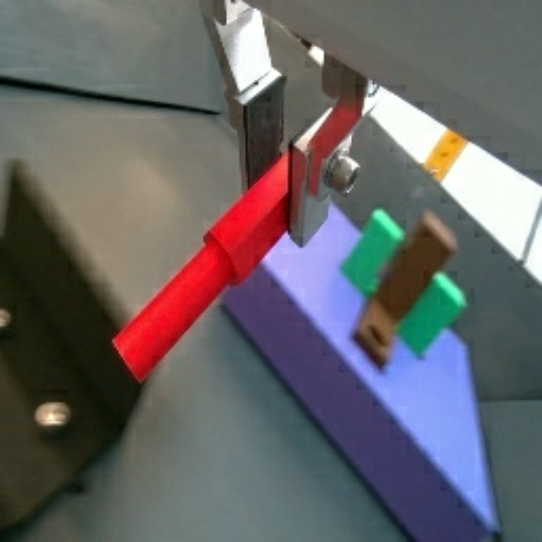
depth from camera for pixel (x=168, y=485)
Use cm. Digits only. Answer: 17.8
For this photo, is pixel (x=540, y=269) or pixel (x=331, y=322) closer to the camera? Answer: pixel (x=331, y=322)
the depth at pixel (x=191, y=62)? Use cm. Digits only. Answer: 51.6
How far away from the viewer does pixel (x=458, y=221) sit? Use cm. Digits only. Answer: 47.5
